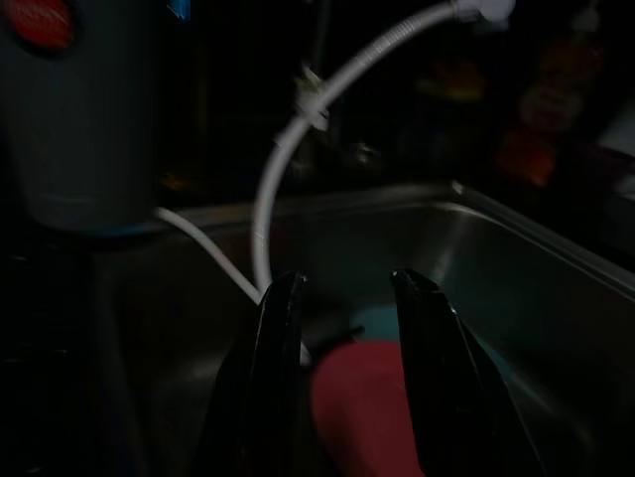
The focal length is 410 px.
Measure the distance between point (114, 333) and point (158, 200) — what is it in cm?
13.6

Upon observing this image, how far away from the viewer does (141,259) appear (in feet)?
1.18

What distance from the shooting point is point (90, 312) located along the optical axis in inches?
10.44

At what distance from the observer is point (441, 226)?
0.58m

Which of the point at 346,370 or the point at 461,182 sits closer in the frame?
the point at 346,370

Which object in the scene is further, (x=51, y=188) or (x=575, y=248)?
(x=575, y=248)

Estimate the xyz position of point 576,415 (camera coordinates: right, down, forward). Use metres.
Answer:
(0.312, 0.221, 0.484)

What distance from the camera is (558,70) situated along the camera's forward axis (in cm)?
54.5

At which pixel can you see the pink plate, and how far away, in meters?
(363,407), 0.388 meters

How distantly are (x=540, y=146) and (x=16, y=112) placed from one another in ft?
2.02

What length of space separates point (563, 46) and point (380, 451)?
1.812ft

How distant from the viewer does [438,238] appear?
1.933 ft

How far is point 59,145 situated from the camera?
0.28 metres

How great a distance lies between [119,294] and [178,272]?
6.5 cm

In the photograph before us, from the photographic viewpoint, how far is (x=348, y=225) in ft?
1.65

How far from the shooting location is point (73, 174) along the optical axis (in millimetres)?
293

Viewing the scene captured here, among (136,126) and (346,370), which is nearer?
(136,126)

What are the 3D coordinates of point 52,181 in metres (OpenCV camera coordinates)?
(-0.197, -0.039, 0.294)
